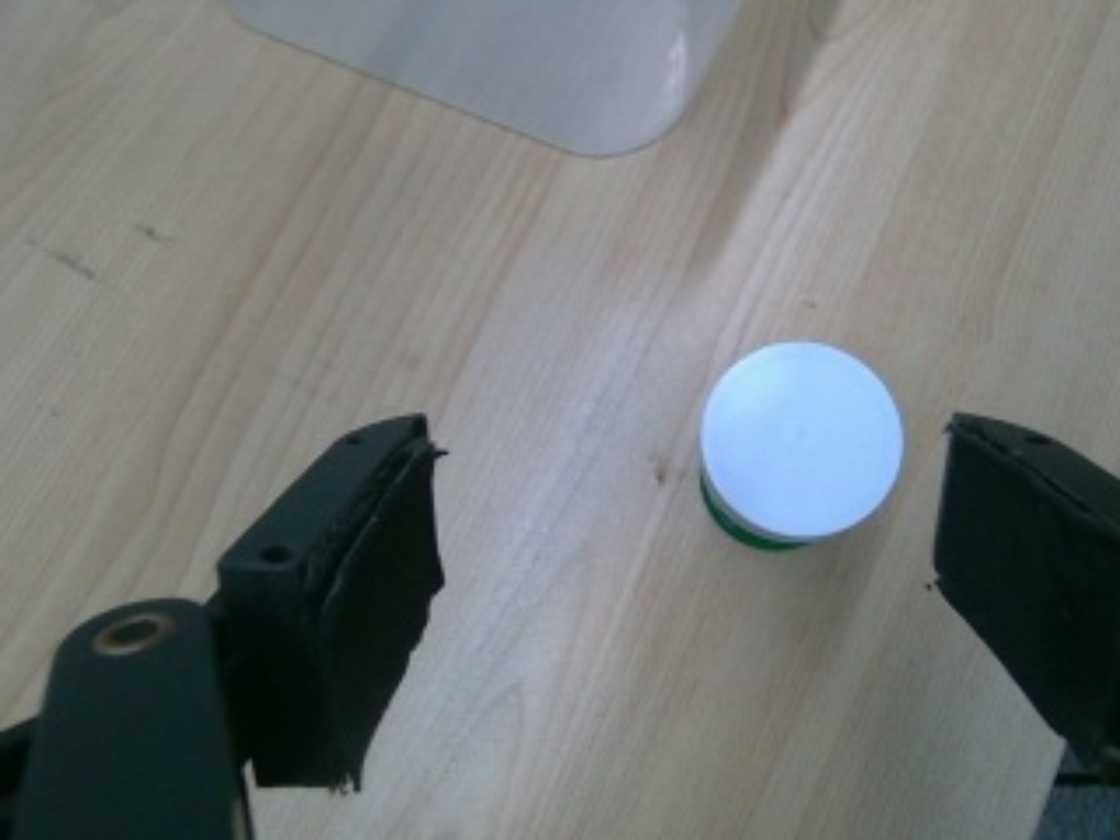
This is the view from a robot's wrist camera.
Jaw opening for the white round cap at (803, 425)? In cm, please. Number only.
3.9
